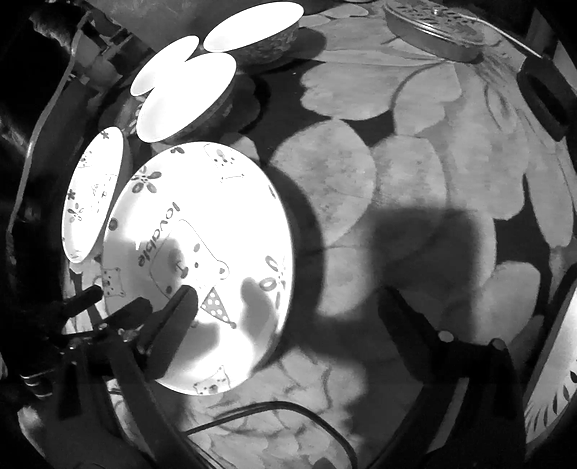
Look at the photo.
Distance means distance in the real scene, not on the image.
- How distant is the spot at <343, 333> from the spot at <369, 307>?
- about 2.5 centimeters
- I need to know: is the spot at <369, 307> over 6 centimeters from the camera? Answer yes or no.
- yes
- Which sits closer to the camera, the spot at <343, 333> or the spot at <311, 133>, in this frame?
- the spot at <343, 333>
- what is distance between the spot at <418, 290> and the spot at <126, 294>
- about 24.3 centimeters
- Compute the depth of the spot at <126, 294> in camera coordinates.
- about 16.5 centimeters
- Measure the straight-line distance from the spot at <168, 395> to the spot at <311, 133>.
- about 28.0 centimeters
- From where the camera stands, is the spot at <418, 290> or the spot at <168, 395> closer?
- the spot at <418, 290>
